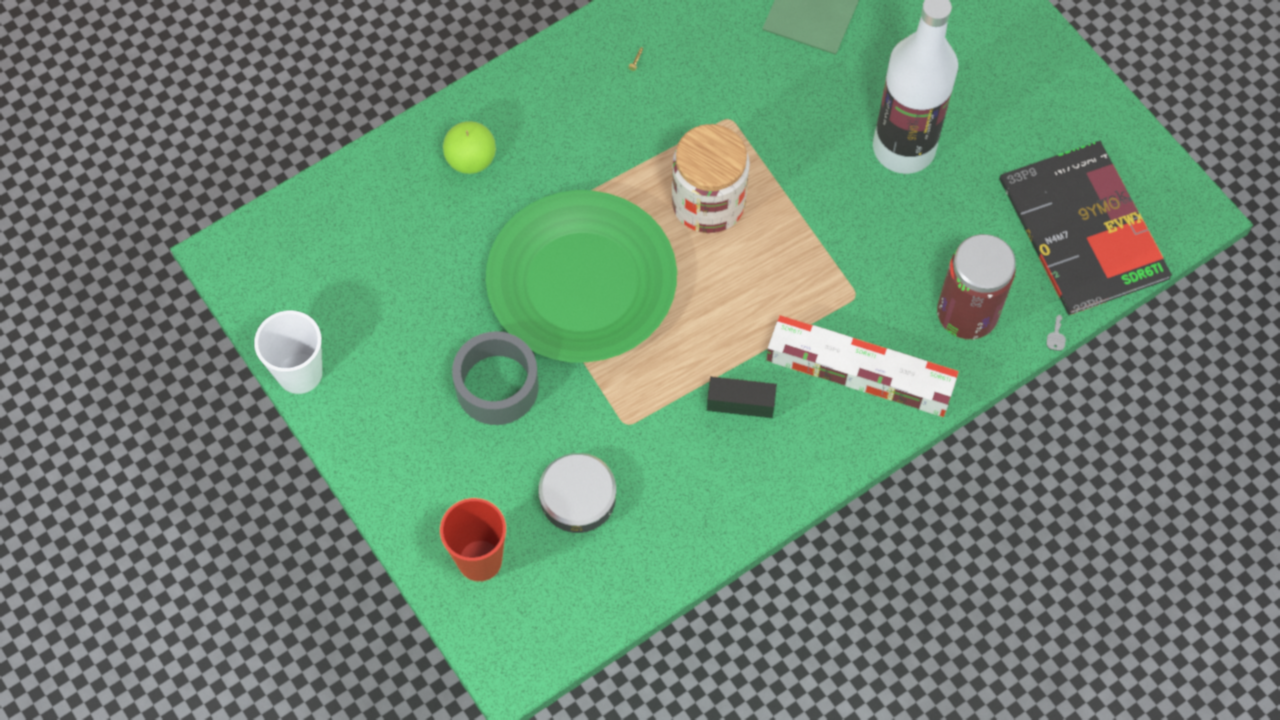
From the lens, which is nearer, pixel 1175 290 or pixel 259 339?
pixel 259 339

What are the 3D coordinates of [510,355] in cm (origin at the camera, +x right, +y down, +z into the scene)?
(-14.8, -0.5, 240.0)

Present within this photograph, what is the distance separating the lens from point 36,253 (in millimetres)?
3428

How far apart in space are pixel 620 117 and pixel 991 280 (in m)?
0.516

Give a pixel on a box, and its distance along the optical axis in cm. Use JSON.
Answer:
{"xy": [861, 365], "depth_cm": 236.4}

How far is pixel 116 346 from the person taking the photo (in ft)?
11.031

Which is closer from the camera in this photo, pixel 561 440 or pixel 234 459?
pixel 561 440

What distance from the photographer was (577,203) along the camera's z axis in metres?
2.469

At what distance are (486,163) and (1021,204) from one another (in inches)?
24.90

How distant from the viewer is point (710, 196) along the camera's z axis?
238.2 cm

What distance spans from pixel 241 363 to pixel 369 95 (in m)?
0.525

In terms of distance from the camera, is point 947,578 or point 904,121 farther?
point 947,578

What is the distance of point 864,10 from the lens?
2.597m

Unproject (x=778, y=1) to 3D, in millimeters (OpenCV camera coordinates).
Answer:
(171, -443, 2597)

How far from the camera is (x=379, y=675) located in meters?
3.147

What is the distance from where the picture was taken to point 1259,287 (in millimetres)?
3404

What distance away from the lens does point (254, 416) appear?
331.4 centimetres

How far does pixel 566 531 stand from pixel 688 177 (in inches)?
16.58

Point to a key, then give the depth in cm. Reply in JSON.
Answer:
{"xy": [1056, 337], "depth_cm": 241.6}
